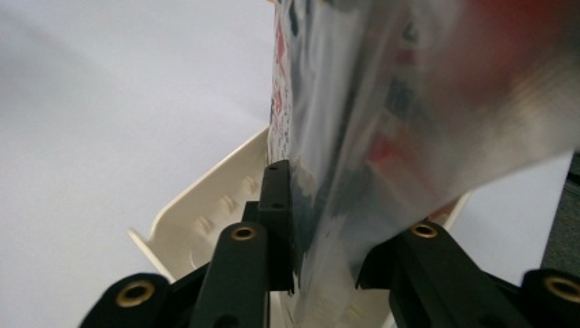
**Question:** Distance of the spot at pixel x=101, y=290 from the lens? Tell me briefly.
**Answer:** 8.5 in or so.

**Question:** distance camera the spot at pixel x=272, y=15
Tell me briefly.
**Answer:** Close to 17.1 in.

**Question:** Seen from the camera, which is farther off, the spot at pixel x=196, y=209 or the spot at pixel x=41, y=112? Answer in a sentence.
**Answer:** The spot at pixel x=41, y=112, it's more distant.

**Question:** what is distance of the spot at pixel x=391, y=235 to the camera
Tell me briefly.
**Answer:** 2.9 in, roughly.

